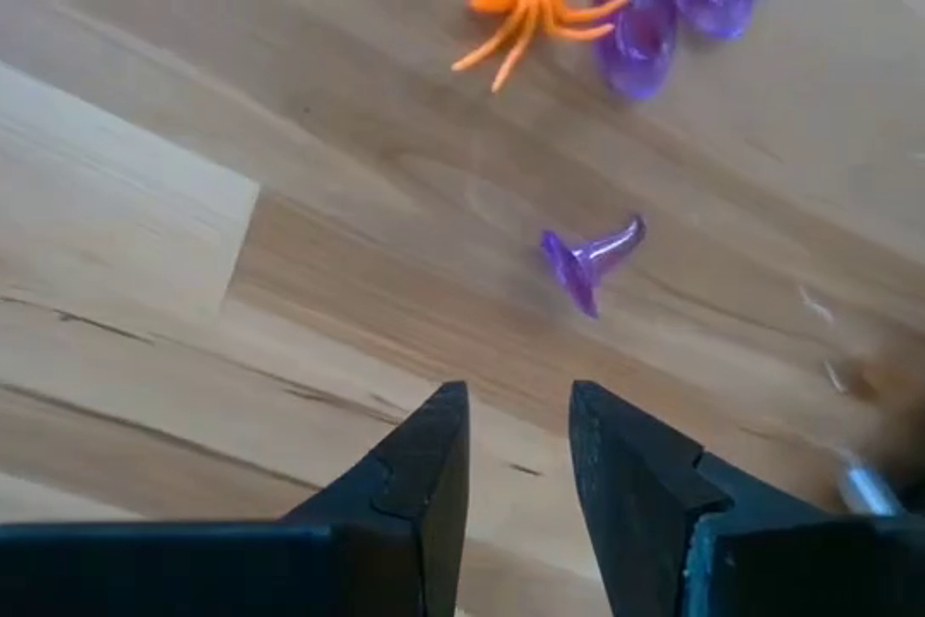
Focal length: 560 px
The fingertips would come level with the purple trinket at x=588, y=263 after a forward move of 2.8 cm.
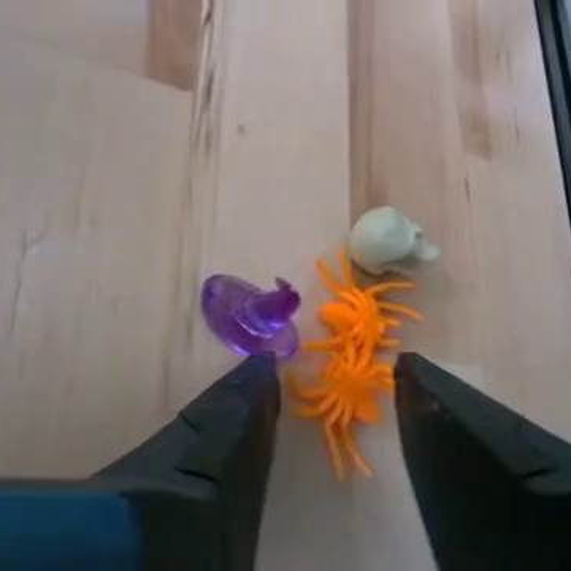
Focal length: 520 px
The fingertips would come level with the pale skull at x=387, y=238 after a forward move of 2.2 cm.
